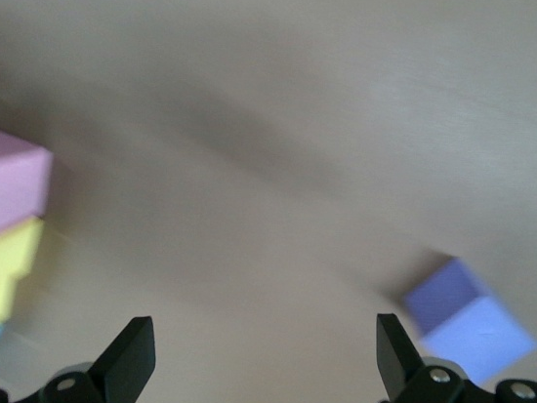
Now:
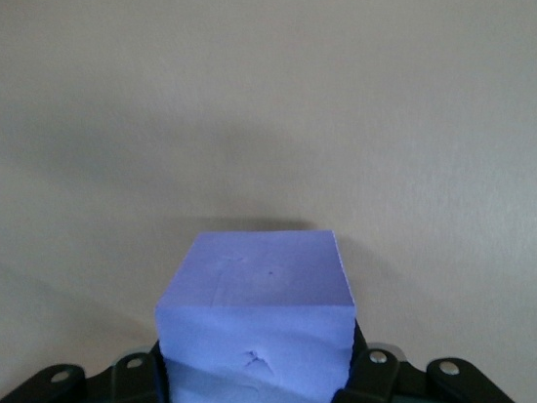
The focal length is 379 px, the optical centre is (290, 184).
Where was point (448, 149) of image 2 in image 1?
out of view
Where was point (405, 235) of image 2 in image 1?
[92, 28]
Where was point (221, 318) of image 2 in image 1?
out of view
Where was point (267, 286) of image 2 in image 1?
out of view
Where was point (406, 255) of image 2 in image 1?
[93, 41]
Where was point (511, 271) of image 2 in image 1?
[153, 60]
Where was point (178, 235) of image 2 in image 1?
out of view
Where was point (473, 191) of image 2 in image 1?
[132, 4]
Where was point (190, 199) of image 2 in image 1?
out of view
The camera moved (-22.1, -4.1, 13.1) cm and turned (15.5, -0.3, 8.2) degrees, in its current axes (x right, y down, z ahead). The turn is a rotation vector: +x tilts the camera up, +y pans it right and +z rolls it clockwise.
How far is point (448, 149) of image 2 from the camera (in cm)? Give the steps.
In image 1: out of view, so can't triangulate
Depth ≈ 18.3 cm
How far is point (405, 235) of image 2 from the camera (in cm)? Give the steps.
In image 1: (92, 28)
Lens distortion: small
Corrected for the turn = (92, 28) rotated by (-15.5, 0.3, -8.2) degrees = (94, 165)
Disparity in x = 94 - 405 = -311 px
Pixels from centre = 94 - 290 = -196 px
Depth = (focal length × move right - pixels from centre × move ahead) / disparity = (379 × (-22.1) - (-196) × 13.1) / (-311) = (-8375.9 - (-2567.6)) / (-311) = -5808.3 / (-311) = 18.7 cm
